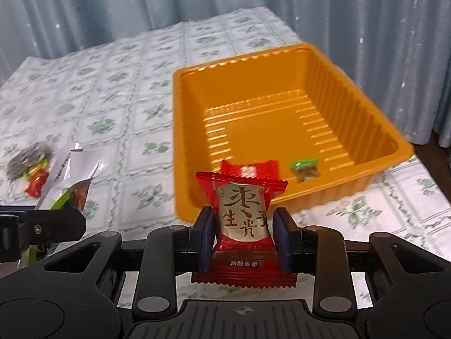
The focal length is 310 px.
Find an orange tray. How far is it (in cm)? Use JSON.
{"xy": [285, 104], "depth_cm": 45.0}
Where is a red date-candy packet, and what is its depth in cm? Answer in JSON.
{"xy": [243, 260], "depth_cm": 11.7}
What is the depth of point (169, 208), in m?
0.330
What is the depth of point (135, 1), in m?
0.775
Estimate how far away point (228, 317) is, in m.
0.054
